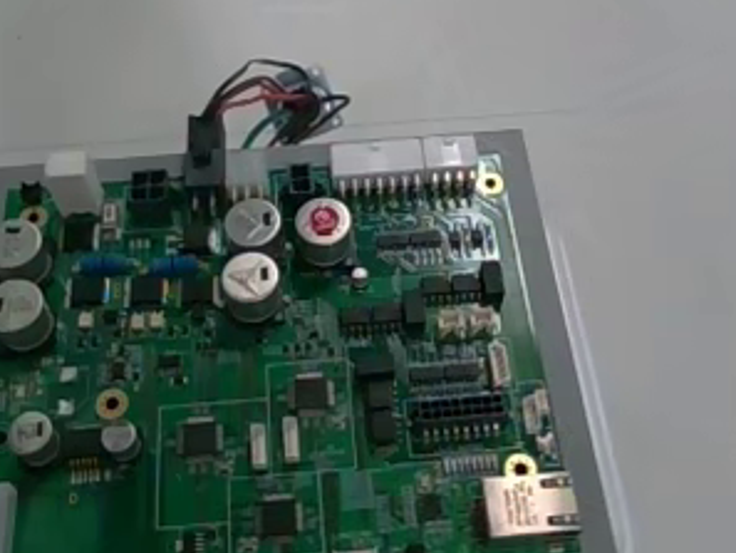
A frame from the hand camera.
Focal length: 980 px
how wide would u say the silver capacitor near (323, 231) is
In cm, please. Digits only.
1.7
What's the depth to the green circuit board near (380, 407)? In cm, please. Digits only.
28.5
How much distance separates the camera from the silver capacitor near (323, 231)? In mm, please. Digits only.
307
